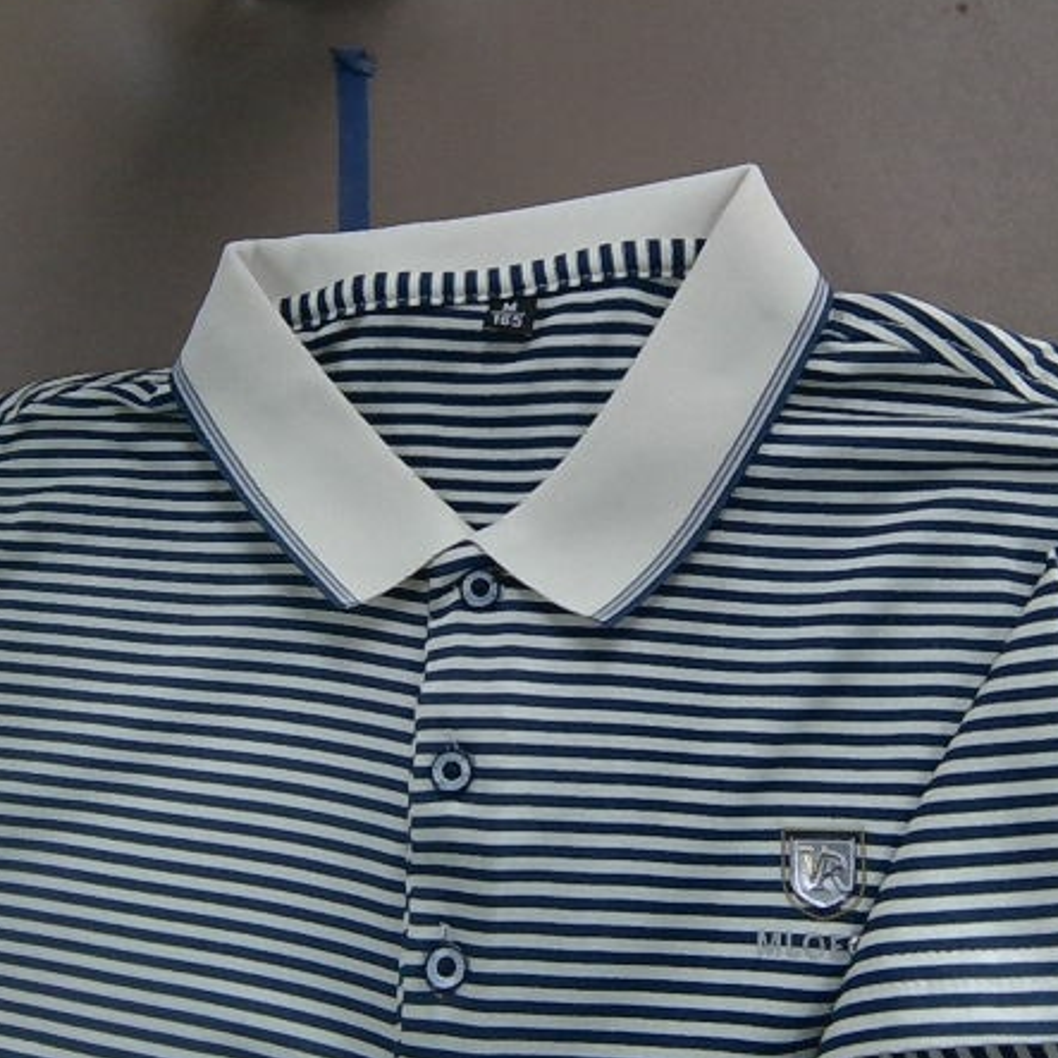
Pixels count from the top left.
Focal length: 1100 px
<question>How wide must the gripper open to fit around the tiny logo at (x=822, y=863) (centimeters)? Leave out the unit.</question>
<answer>1.8</answer>
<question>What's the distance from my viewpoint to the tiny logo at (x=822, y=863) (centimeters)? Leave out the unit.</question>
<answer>27.2</answer>
